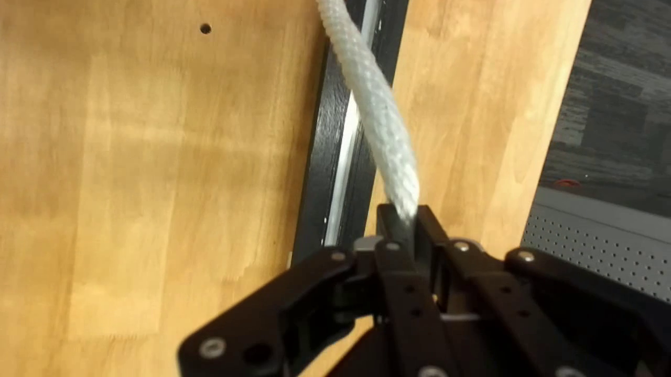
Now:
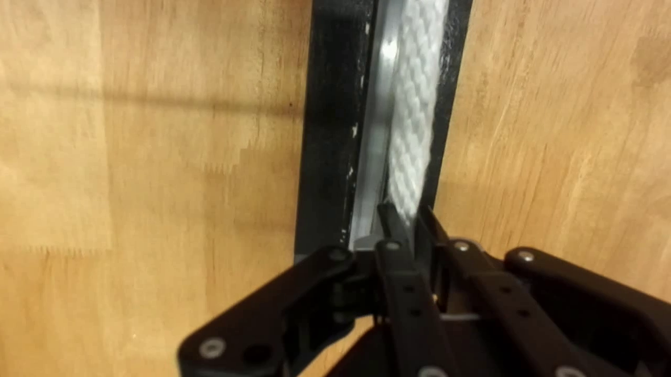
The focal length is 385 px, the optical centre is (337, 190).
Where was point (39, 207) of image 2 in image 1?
[114, 309]
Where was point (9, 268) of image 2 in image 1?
[84, 351]
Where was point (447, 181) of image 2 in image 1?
hidden
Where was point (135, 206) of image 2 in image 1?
[177, 304]
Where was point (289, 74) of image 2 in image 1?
[275, 227]
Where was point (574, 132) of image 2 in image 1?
hidden
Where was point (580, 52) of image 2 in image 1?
hidden
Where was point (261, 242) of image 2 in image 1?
hidden
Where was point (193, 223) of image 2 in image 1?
[211, 311]
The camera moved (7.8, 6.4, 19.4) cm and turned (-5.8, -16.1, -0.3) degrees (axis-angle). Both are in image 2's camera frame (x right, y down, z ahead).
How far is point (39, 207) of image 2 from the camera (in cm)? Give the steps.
In image 1: (114, 309)
Lens distortion: small
Without the rotation = (114, 309) rotated by (5.8, 16.1, 0.3) degrees = (244, 256)
Disparity in x = 244 - 39 = 205 px
Pixels from centre = 244 - 337 = -93 px
Depth = (focal length * move right - pixels from centre * move ahead) / disparity = (385 * 7.8 - (-93) * 19.4) / 205 = (3003 - (-1804.2)) / 205 = 4807.2 / 205 = 23.4 cm
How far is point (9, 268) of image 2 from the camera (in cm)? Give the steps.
In image 1: (84, 351)
Lens distortion: small
Without the rotation = (84, 351) rotated by (5.8, 16.1, 0.3) degrees = (223, 289)
Disparity in x = 223 - 9 = 214 px
Pixels from centre = 223 - 337 = -114 px
Depth = (focal length * move right - pixels from centre * move ahead) / disparity = (385 * 7.8 - (-114) * 19.4) / 214 = (3003 - (-2211.6)) / 214 = 5214.6 / 214 = 24.4 cm
